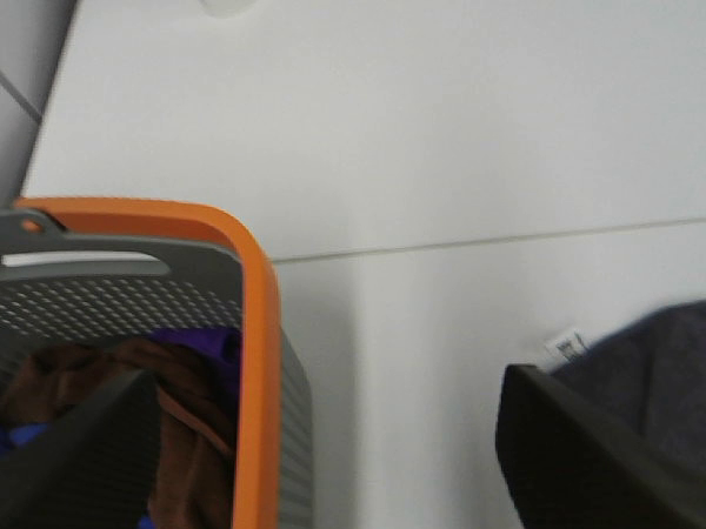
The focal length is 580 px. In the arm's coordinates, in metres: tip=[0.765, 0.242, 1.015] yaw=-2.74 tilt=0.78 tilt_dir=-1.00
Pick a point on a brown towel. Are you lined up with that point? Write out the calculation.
Brown towel: at (192, 494)
Going straight down, the gripper lands at: (388, 476)
Error right in the image ≈ -0.099 m
Error up in the image ≈ -0.013 m
Image right, in the arm's axes = (cos(yaw), sin(yaw)) = (cos(-2.74), sin(-2.74)) = (-0.920, -0.391)
Image up, in the arm's axes = (-sin(yaw), cos(yaw)) = (0.391, -0.920)
Move = error right × image right + error up × image up = -0.099 × (-0.920, -0.391) + (-0.013) × (0.391, -0.920) = (0.086, 0.051) m
New position = tip + move = (0.765, 0.242) + (0.086, 0.051) = (0.851, 0.293) m
Length of the move = √(0.086² + 0.051²) = 0.100 m
Lined up (within 0.02 m)? 0.100 ≥ 0.02, so no
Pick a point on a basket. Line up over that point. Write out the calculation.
Basket: at (192, 269)
Going straight down, the gripper lands at: (388, 476)
Error right in the image ≈ -0.096 m
Error up in the image ≈ 0.097 m
Image right, in the arm's axes = (cos(yaw), sin(yaw)) = (cos(-2.74), sin(-2.74)) = (-0.920, -0.391)
Image up, in the arm's axes = (-sin(yaw), cos(yaw)) = (0.391, -0.920)
Move = error right × image right + error up × image up = -0.096 × (-0.920, -0.391) + 0.097 × (0.391, -0.920) = (0.126, -0.052) m
New position = tip + move = (0.765, 0.242) + (0.126, -0.052) = (0.891, 0.190) m
Length of the move = √(0.126² + (-0.052)²) = 0.136 m
Already lined up (within 0.02 m)? 0.136 ≥ 0.02, so no
